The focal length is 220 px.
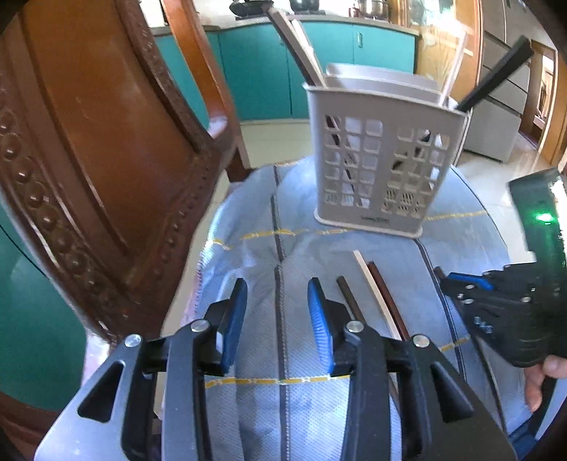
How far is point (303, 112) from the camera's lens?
1395 millimetres

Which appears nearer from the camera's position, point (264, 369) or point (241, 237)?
point (264, 369)

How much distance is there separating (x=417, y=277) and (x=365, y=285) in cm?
6.0

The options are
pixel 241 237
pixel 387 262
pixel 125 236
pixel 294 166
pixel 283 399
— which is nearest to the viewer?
pixel 125 236

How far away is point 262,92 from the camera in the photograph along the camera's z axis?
1302 mm

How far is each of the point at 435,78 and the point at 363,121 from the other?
1.30m

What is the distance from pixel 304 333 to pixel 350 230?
0.13m

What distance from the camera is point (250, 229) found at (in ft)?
0.81

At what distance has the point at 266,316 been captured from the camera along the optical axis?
0.607ft

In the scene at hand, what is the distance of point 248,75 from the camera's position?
1.20 m

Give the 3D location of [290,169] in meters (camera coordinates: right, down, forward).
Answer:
(0.011, -0.091, 0.326)

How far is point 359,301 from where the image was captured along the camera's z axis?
0.19 m

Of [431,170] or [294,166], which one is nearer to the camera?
[431,170]

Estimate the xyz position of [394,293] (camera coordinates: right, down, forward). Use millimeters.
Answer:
(108, 60, 192)

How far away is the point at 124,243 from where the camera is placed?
0.11 meters

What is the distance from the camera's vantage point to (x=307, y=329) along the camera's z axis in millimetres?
175

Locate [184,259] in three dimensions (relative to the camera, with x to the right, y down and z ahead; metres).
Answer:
(-0.077, 0.023, 0.161)

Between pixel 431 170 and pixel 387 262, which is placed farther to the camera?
pixel 387 262

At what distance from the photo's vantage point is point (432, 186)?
18.1 centimetres

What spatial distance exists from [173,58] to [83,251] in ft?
3.26

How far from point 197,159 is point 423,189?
0.22 m

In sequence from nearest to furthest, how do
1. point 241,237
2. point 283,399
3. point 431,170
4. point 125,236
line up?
point 125,236 < point 283,399 < point 431,170 < point 241,237
